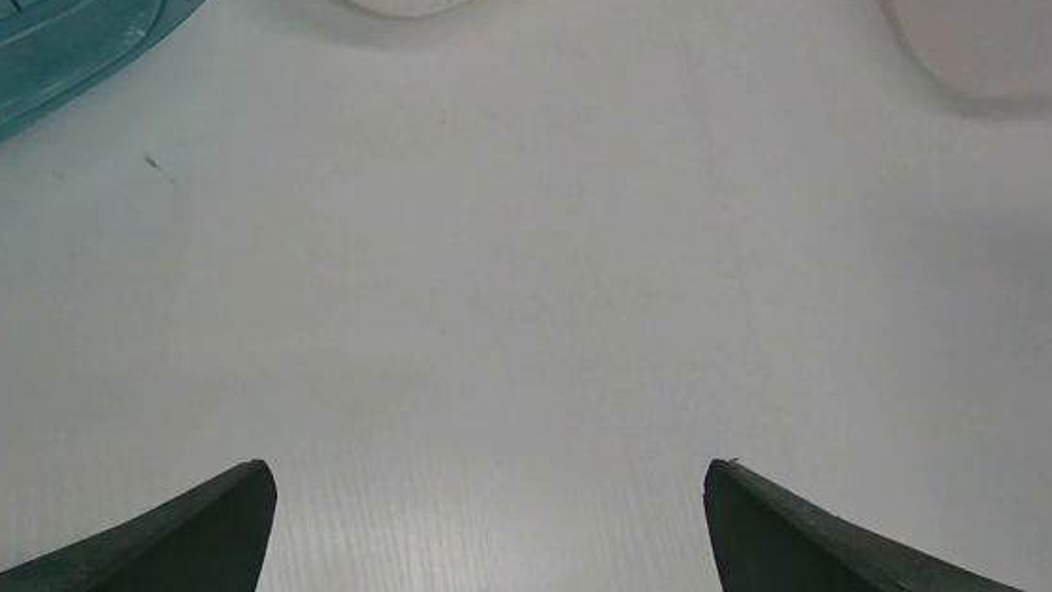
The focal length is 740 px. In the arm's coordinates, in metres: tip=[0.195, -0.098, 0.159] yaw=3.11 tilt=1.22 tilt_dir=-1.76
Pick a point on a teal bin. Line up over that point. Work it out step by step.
Teal bin: pixel (10, 21)
Going straight down, the gripper lands at: (341, 549)
Offset right in the image ≈ -0.119 m
Offset up in the image ≈ 0.137 m
Image right, in the arm's axes = (cos(yaw), sin(yaw)) = (cos(3.11), sin(3.11)) = (-1.000, 0.032)
Image up, in the arm's axes = (-sin(yaw), cos(yaw)) = (-0.032, -1.000)
Move = offset right × image right + offset up × image up = -0.119 × (-1.000, 0.032) + 0.137 × (-0.032, -1.000) = (0.115, -0.141) m
Target = tip + move = (0.195, -0.098) + (0.115, -0.141) = (0.310, -0.239) m
Distance to move = √(0.115² + (-0.141)²) = 0.182 m
Already lined up (within 0.02 m)? 0.182 ≥ 0.02, so no
